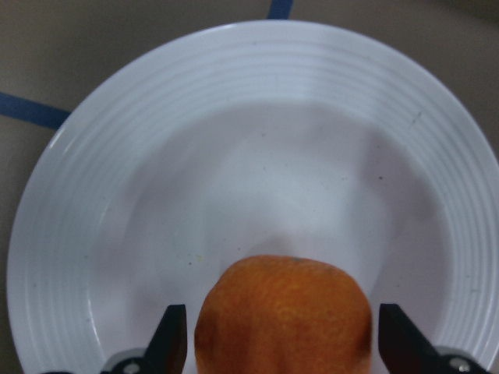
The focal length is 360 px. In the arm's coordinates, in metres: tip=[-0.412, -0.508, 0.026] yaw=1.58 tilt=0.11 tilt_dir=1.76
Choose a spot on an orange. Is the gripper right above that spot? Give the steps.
Orange: at (279, 315)
Going straight down, the gripper lands at: (279, 317)
Gap right in the picture: about -0.006 m
Gap up in the picture: about 0.017 m
Picture right, in the arm's axes = (cos(yaw), sin(yaw)) = (cos(1.58), sin(1.58)) = (-0.009, 1.000)
Picture up, in the arm's axes = (-sin(yaw), cos(yaw)) = (-1.000, -0.009)
Move = gap right * picture right + gap up * picture up = -0.006 * (-0.009, 1.000) + 0.017 * (-1.000, -0.009) = (-0.017, -0.006) m
Target = tip + move = (-0.412, -0.508) + (-0.017, -0.006) = (-0.429, -0.514) m
Distance to move = sqrt((-0.017)^2 + (-0.006)^2) = 0.018 m
Lined up (within 0.02 m)? 0.018 < 0.02, so yes
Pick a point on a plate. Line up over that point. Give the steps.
Plate: at (293, 138)
Going straight down, the gripper lands at: (279, 317)
Gap right in the picture: about 0.009 m
Gap up in the picture: about 0.079 m
Picture right, in the arm's axes = (cos(yaw), sin(yaw)) = (cos(1.58), sin(1.58)) = (-0.009, 1.000)
Picture up, in the arm's axes = (-sin(yaw), cos(yaw)) = (-1.000, -0.009)
Move = gap right * picture right + gap up * picture up = 0.009 * (-0.009, 1.000) + 0.079 * (-1.000, -0.009) = (-0.079, 0.008) m
Target = tip + move = (-0.412, -0.508) + (-0.079, 0.008) = (-0.491, -0.500) m
Distance to move = sqrt((-0.079)^2 + 0.008^2) = 0.079 m
Lined up before the move (within 0.02 m)? 0.079 >= 0.02, so no
